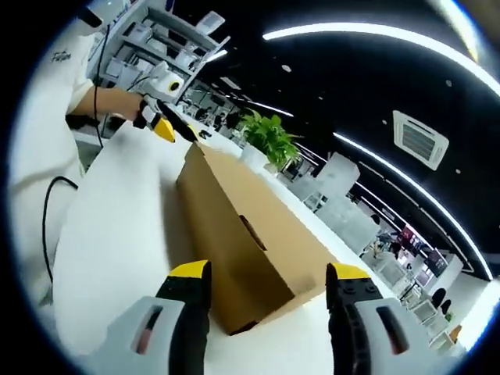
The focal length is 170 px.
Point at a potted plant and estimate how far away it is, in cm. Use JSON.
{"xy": [269, 144], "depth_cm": 80.4}
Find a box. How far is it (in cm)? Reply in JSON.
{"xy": [269, 262], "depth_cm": 11.3}
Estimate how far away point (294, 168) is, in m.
4.948
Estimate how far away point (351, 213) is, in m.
1.065
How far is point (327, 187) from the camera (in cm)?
534.7
